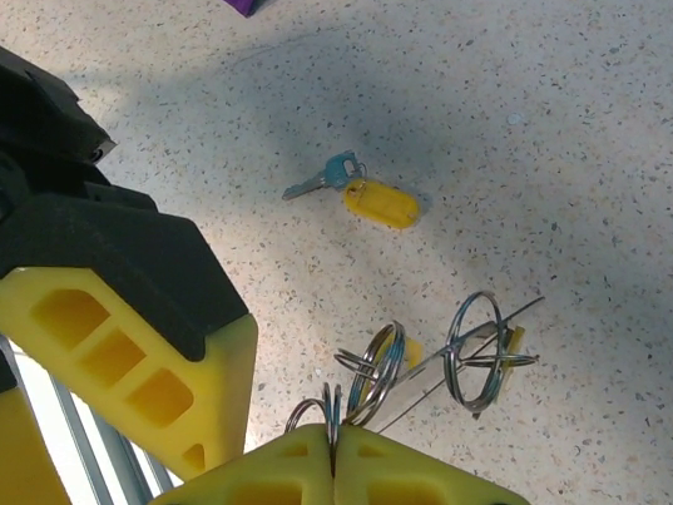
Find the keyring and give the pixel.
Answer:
[379, 359]

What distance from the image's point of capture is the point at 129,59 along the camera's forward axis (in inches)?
15.66

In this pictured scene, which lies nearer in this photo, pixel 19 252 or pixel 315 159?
pixel 19 252

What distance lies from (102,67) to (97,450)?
0.299 m

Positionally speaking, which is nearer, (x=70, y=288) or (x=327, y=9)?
(x=70, y=288)

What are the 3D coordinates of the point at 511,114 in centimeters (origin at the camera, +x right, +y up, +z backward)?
(10.7, 8.4, -30.3)

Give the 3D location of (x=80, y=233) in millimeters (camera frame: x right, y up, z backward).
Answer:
(-42, 3, -80)

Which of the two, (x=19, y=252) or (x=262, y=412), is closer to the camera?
(x=19, y=252)

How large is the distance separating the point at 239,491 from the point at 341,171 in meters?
0.264

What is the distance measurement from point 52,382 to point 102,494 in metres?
0.085

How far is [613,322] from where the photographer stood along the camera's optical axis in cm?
25.5

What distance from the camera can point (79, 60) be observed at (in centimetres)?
41.2

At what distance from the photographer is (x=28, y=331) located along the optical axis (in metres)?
0.083

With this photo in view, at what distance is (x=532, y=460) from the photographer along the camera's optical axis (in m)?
0.245

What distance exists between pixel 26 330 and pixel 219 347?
3.3cm

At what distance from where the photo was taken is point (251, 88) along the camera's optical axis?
358mm

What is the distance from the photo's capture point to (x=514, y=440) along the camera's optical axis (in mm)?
249

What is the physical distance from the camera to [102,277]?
83mm
